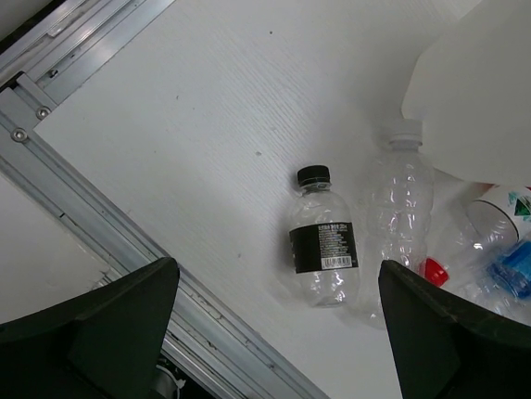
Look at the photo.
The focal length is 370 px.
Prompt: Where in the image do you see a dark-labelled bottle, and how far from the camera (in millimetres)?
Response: x=322, y=249, 325 millimeters

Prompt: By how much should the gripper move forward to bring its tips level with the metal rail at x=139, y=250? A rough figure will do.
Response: approximately 121 millimeters

